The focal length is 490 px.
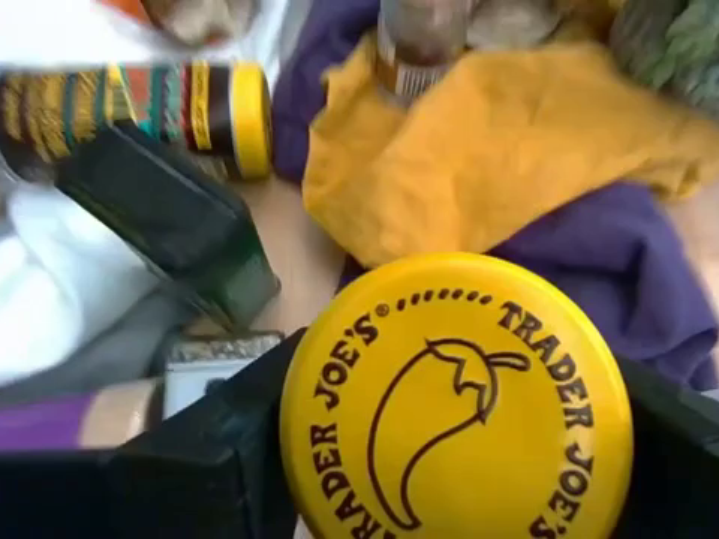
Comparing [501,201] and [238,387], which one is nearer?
[238,387]

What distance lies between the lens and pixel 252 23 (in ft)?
0.850

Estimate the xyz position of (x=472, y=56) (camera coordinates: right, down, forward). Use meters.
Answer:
(0.052, -0.097, 0.218)

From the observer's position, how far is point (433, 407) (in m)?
0.065

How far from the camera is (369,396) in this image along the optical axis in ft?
0.215

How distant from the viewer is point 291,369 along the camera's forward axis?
0.226 ft

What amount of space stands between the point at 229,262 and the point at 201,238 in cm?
1.6

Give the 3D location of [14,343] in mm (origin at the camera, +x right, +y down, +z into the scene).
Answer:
(-124, 27, 177)

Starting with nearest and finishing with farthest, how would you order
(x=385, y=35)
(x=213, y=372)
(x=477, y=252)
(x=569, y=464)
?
1. (x=569, y=464)
2. (x=213, y=372)
3. (x=477, y=252)
4. (x=385, y=35)

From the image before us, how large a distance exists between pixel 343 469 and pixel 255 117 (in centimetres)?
17.2

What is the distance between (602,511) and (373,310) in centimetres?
3.9

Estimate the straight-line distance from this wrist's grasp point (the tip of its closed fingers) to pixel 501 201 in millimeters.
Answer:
105

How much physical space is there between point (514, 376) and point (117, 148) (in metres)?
0.141

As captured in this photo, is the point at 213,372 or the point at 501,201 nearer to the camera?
the point at 213,372

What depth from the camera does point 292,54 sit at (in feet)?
0.797

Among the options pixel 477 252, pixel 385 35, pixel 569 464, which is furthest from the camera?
pixel 385 35

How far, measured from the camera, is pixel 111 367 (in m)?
0.185

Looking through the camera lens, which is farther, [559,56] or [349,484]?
[559,56]

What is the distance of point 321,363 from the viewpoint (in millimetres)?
67

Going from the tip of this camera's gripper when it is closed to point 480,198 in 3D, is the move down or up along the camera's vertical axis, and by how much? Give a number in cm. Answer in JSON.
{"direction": "up", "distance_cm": 4.7}

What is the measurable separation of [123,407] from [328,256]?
107mm

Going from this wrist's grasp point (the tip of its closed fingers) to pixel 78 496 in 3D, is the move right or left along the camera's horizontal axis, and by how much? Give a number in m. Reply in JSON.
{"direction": "left", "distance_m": 0.035}

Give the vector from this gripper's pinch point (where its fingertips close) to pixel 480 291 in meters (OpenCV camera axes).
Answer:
(0.003, -0.015, -0.041)

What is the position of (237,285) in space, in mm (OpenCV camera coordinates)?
(-43, 6, 174)

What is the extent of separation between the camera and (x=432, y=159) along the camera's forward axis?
0.653ft

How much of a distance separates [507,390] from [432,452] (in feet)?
0.042

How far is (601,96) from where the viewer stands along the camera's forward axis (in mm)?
201
